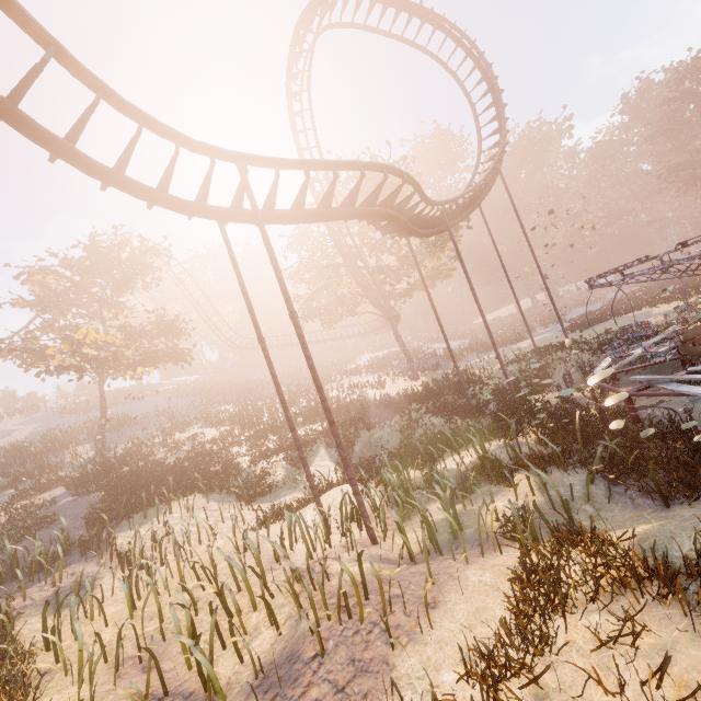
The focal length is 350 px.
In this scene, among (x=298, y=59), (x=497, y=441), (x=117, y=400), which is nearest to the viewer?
(x=497, y=441)

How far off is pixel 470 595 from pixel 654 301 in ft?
105

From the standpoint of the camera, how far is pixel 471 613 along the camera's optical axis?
5387mm

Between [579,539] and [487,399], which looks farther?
[487,399]

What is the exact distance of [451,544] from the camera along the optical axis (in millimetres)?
7219

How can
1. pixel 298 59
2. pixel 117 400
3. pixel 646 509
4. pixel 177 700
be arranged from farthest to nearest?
1. pixel 117 400
2. pixel 298 59
3. pixel 646 509
4. pixel 177 700

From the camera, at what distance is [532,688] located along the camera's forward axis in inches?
155

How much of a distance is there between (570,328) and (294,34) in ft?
90.1

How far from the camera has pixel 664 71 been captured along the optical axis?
202 feet

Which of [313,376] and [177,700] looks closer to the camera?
[177,700]

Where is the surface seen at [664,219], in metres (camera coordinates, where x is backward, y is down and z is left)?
(-67.75, -25.30, -60.66)

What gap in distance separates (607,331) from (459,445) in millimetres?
16104

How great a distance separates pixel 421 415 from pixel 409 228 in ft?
27.9

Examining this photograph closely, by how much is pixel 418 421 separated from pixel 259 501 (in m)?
7.91

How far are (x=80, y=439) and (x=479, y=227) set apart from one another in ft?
223

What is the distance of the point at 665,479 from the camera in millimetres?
7098

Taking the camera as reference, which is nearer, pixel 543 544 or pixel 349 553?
pixel 543 544

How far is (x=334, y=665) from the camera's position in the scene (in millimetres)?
5152

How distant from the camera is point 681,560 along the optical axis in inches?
191

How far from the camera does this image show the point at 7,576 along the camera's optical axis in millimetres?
11133

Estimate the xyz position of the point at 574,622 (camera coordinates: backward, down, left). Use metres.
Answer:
(-4.54, 3.53, -2.90)

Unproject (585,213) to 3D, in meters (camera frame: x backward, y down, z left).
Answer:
(-67.12, -26.33, -44.99)

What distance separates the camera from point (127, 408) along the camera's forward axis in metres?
44.7
